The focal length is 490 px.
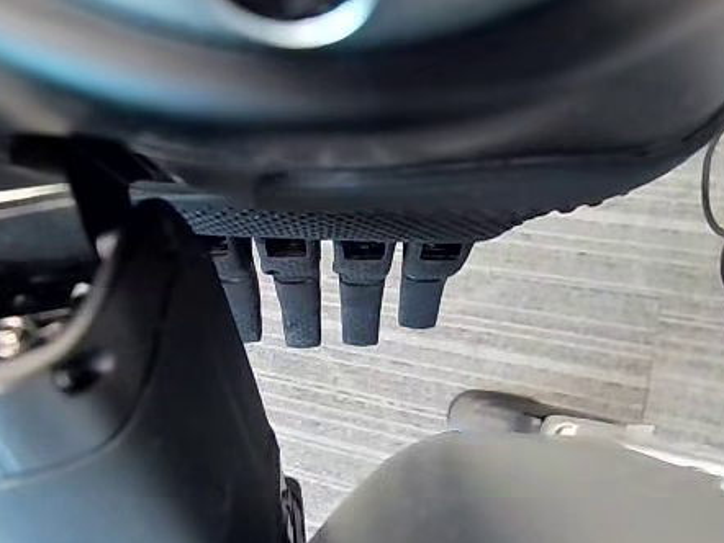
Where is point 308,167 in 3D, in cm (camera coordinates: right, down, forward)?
(-0.7, -1.3, 6.2)

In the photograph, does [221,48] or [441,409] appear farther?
[441,409]

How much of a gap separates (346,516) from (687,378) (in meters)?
0.633

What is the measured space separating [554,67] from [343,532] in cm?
6.1

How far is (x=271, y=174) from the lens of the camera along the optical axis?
62 mm

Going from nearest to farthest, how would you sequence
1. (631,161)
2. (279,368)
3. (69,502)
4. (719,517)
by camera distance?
(69,502), (631,161), (719,517), (279,368)

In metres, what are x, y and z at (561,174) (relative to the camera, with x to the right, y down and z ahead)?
(0.027, -0.013, 0.067)

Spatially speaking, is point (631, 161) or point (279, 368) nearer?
point (631, 161)

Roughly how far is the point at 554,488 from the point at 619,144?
0.181 ft

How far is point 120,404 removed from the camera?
44mm

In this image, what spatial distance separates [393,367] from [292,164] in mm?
603

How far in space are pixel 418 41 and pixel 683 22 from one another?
27 millimetres

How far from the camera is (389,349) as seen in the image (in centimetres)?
64.6

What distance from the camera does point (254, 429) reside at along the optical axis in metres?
0.063

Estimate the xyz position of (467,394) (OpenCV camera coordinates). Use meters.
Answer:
(0.132, 0.155, 0.618)

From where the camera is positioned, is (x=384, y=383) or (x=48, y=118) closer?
(x=48, y=118)

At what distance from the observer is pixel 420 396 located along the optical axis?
63.8cm

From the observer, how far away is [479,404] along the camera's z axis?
61.1 cm

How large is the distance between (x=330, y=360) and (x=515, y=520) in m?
0.603

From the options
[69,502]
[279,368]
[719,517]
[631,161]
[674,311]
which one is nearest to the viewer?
[69,502]

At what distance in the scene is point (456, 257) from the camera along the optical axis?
0.127 metres

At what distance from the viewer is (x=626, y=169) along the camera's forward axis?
0.071 m

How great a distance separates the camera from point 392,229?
86 mm
